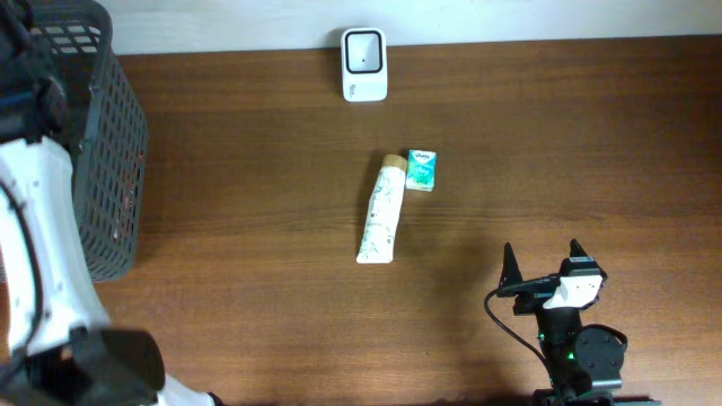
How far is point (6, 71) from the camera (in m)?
0.501
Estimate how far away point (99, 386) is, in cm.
46.2
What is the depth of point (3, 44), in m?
0.506
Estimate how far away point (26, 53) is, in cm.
52.7
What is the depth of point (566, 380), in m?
0.653
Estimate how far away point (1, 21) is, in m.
0.503
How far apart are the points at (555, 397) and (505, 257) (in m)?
0.203
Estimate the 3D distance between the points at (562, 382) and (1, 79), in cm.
72.7
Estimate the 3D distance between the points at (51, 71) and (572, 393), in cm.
74.9
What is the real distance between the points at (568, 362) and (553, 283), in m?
0.116
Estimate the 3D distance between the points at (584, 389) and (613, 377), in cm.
3.7
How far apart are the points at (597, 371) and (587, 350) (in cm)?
2.5
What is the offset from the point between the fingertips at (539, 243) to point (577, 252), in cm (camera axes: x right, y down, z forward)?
4.9, 1.2, -1.7
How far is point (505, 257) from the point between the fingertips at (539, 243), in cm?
5.7
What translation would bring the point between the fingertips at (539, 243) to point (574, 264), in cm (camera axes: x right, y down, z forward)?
5.0, 3.2, -0.5
